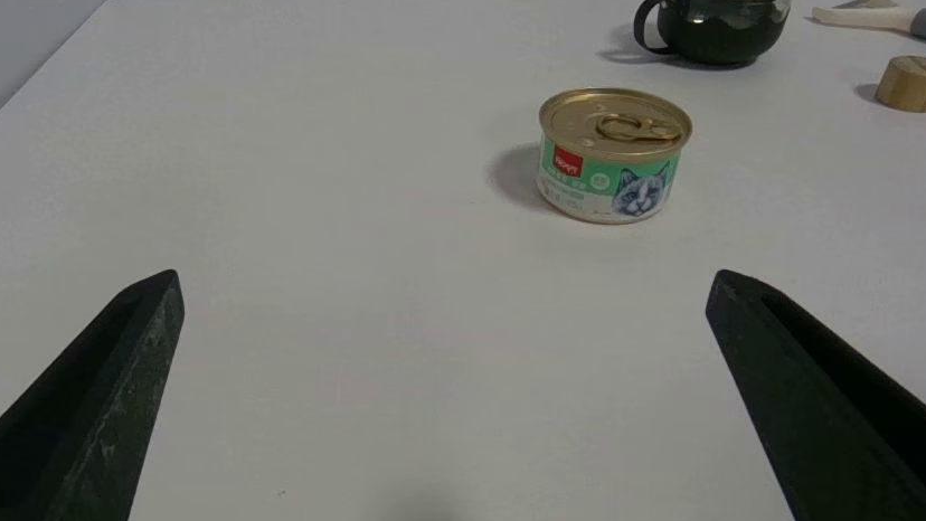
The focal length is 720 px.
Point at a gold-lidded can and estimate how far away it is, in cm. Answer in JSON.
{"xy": [613, 130], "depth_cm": 32.4}
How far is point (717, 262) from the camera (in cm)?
30.8
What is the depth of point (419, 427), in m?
0.245
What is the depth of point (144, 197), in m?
0.361
